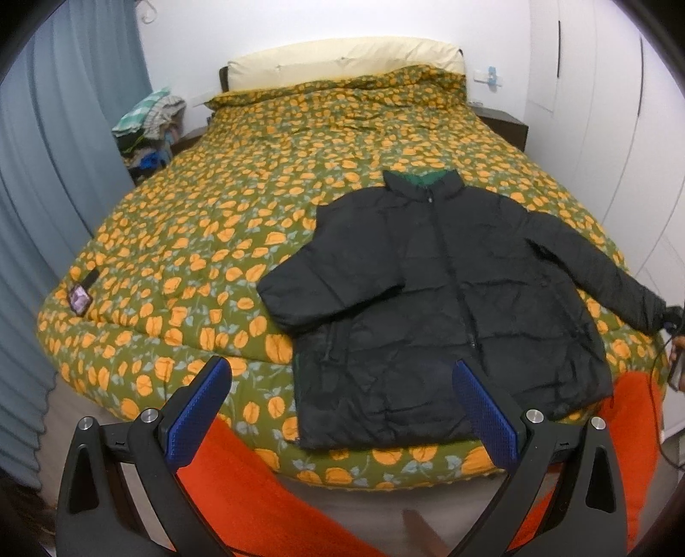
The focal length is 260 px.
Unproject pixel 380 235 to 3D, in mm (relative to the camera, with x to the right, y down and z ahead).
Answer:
(74, -88, 466)

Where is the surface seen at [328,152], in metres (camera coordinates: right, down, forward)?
(-0.041, -0.468, 0.854)

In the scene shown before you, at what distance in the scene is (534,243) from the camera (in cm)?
43.7

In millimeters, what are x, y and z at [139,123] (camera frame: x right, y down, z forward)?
(-1440, -1159, 1212)

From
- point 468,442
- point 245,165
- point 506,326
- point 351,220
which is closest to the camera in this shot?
point 468,442

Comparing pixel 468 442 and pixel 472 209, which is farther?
pixel 472 209

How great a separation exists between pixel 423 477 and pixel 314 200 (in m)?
0.606

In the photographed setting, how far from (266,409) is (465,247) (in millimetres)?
436

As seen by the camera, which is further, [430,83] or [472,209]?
[430,83]

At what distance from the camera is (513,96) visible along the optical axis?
1284 millimetres

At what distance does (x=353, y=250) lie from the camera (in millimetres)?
433

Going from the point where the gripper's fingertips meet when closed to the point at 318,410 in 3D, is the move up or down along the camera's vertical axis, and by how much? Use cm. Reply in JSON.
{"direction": "down", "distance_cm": 11.5}

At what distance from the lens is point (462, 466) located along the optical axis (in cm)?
24.2

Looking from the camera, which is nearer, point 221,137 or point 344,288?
point 344,288

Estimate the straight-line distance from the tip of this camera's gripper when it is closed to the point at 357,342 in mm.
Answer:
228

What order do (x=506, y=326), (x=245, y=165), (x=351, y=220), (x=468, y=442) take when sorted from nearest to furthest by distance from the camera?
1. (x=468, y=442)
2. (x=506, y=326)
3. (x=351, y=220)
4. (x=245, y=165)

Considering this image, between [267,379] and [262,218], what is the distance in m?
0.392

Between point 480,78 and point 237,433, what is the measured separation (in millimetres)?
2246

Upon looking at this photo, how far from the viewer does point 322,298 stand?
0.374 meters

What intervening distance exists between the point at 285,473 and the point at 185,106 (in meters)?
2.383

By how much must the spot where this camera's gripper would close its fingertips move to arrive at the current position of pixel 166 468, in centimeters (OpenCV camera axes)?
(-4.5, 1.3, -8.6)

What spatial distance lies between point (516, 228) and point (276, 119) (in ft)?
4.157

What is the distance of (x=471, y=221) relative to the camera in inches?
20.13

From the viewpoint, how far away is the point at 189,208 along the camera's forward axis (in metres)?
0.690

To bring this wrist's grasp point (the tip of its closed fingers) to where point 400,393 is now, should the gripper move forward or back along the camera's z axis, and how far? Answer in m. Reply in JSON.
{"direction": "forward", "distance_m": 0.162}

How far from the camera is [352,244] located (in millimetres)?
443

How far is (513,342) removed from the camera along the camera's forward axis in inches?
12.04
